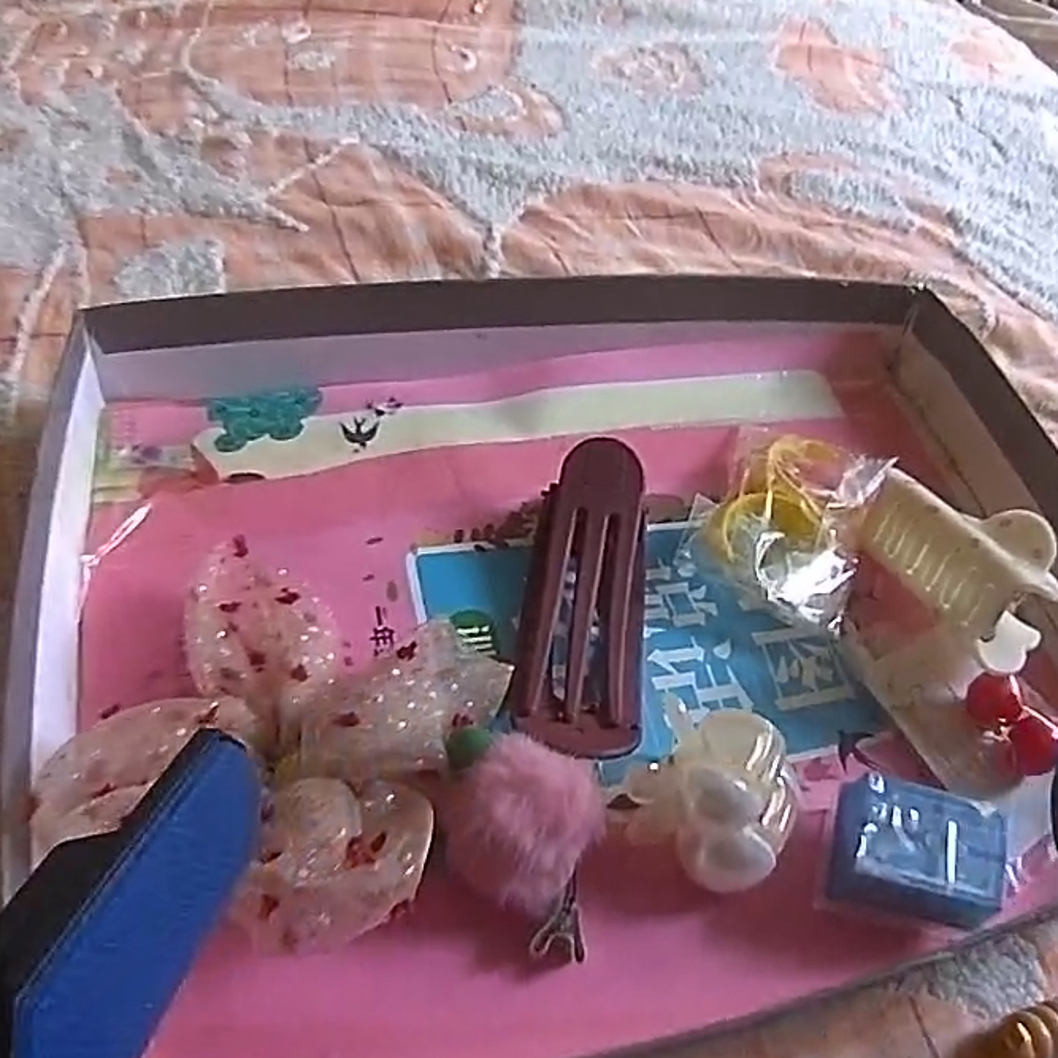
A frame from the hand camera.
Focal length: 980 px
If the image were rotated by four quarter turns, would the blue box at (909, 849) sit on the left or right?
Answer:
Right.
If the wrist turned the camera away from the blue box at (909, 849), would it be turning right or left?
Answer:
Left.
